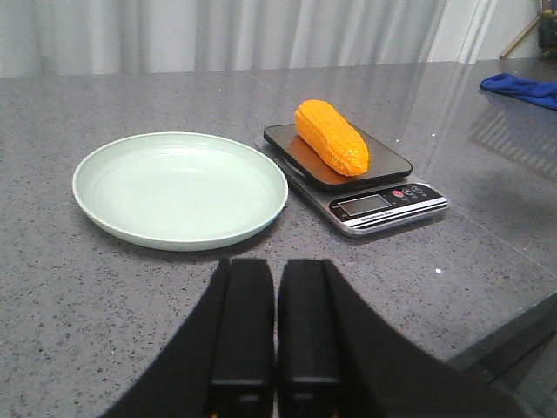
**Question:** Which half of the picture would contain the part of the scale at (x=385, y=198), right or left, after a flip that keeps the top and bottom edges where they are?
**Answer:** Left.

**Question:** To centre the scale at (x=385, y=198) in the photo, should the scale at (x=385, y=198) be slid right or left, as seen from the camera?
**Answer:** Left.

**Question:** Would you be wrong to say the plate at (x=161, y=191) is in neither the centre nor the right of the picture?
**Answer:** No.

